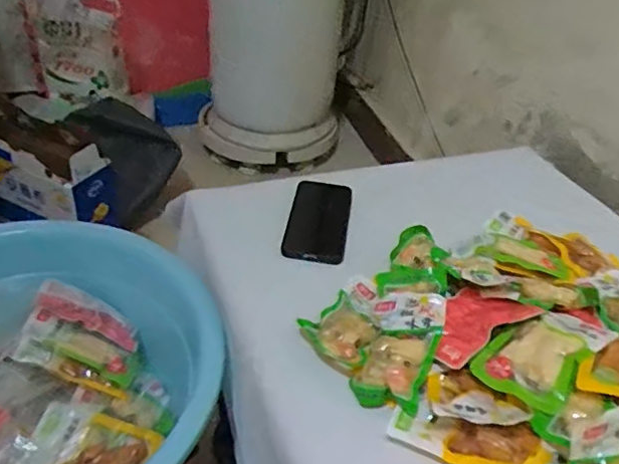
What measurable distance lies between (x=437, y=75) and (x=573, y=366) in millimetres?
1051

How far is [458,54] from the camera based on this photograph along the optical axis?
135.1 centimetres

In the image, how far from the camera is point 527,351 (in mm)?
535

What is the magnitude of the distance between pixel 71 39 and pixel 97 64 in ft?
0.37

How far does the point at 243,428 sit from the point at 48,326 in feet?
0.88

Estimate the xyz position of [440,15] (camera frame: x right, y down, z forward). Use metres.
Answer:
(0.314, -0.518, 1.373)

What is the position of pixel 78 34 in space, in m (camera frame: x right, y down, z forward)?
(-0.592, -0.507, 1.490)

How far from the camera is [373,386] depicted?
0.52 metres

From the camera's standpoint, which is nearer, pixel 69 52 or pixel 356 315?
pixel 356 315

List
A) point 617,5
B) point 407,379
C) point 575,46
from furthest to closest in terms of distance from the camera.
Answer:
1. point 575,46
2. point 617,5
3. point 407,379

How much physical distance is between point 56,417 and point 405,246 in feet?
1.44

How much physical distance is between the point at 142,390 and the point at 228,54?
1082mm

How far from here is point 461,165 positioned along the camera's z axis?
2.864 ft

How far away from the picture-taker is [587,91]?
3.378 ft

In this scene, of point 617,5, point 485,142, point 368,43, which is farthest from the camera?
point 368,43

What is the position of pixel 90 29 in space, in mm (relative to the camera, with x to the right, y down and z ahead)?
(-563, -522, 1494)

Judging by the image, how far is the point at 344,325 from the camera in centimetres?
58.3

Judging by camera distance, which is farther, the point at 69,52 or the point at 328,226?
the point at 69,52

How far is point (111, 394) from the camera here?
0.70 metres

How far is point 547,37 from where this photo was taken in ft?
3.60

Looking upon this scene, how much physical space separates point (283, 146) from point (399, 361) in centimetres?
120.1

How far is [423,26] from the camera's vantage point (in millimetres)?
1421
